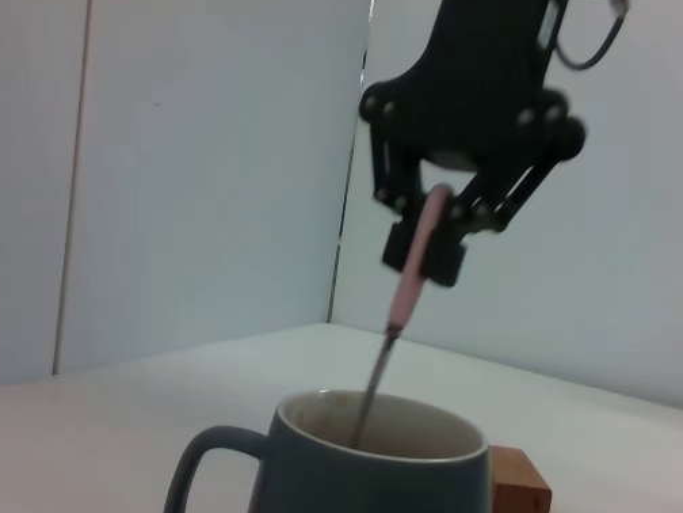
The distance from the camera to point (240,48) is 75.1 centimeters.
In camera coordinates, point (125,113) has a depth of 63.7 centimeters.
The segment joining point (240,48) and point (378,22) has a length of 26.4 centimeters.
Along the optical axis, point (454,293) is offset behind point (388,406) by 59.5 centimeters.
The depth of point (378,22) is 96.3 centimeters.
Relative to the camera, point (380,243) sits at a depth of 97.1 centimeters.
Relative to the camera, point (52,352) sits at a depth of 61.5 centimeters.
